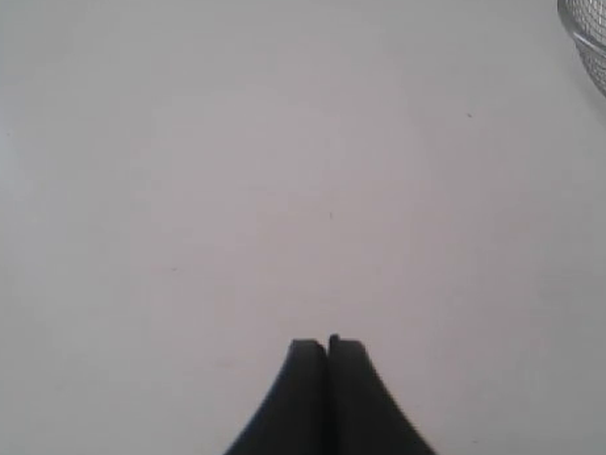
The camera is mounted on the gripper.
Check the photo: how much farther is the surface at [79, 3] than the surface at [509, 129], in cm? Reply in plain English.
From the camera, the surface at [79, 3] is more distant than the surface at [509, 129] by 20.4 centimetres.
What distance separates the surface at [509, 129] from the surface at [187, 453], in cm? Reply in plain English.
The direct distance between the surface at [509, 129] and the surface at [187, 453] works out to 26.3 centimetres.
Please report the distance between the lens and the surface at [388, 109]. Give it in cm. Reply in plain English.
The surface at [388, 109] has a depth from the camera of 41.7 centimetres.
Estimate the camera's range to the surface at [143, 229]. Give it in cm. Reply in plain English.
The distance between the lens and the surface at [143, 229] is 35.0 centimetres.
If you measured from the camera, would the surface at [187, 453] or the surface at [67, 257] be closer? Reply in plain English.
Checking the surface at [187, 453] against the surface at [67, 257], the one with less depth is the surface at [187, 453].
